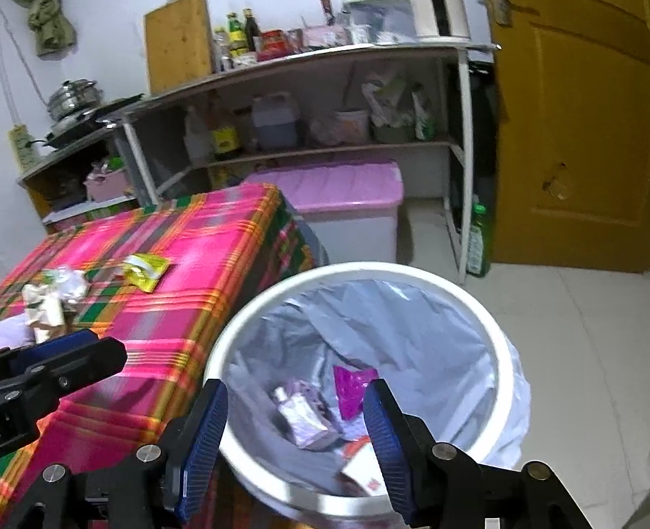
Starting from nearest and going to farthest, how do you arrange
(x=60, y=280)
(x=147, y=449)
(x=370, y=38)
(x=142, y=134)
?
(x=147, y=449), (x=60, y=280), (x=370, y=38), (x=142, y=134)

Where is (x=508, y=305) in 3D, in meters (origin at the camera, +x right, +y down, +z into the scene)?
(0.576, 0.110, 0.925)

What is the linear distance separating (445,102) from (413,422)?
124.5 centimetres

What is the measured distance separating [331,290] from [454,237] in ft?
3.143

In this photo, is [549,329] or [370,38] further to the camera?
[549,329]

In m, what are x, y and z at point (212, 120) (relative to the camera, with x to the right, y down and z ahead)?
(-0.412, -0.563, 1.148)

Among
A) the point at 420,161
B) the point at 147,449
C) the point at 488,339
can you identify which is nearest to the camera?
the point at 147,449

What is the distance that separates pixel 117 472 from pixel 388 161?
3.789 ft

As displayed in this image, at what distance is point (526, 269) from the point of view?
105.0 cm

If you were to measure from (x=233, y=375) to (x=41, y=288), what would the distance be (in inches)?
10.44

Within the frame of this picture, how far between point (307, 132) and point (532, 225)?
2.796 ft

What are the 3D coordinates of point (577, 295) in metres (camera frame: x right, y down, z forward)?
(0.871, 0.073, 0.903)

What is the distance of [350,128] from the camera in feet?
3.573

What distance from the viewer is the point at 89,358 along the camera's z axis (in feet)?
0.398

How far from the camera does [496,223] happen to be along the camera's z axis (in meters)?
0.997

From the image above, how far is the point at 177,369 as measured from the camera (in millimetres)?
226

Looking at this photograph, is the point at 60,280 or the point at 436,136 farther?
the point at 436,136

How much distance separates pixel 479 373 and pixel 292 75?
123.1 cm

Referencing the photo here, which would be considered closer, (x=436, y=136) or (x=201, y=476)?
(x=201, y=476)

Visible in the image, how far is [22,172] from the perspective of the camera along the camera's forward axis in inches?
39.91

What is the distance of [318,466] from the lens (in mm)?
259

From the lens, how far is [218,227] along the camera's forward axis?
0.417 m

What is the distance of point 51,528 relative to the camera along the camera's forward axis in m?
0.033
